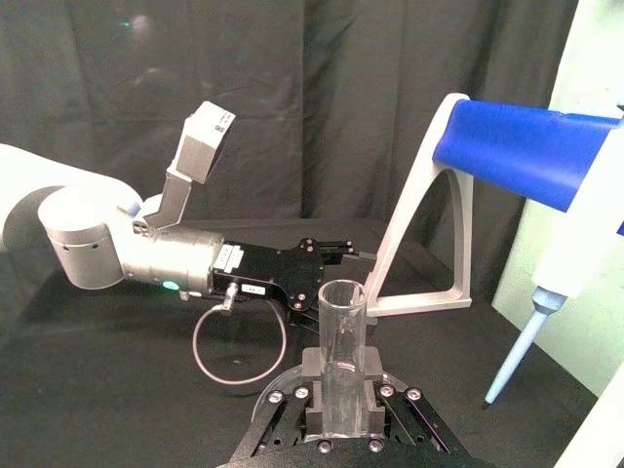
Find how much deeper pixel 152,77 is than pixel 101,178 in this image.
Answer: Looks like 28.4 centimetres.
Estimate the distance that separates pixel 101,178 and pixel 152,77.
Answer: I'd say 36.5 centimetres.
How much distance separates the camera from pixel 55,153?
Answer: Depth: 69.1 centimetres.
Estimate how far from the lens pixel 517,297 is.
Answer: It's about 89.0 centimetres away.
how far behind pixel 185,202, depth-wise, is pixel 403,45?
Answer: Just about 40.9 centimetres.
What's the length of the vector from pixel 185,202 to pixel 403,45?
Answer: Around 58.7 centimetres, point to point.
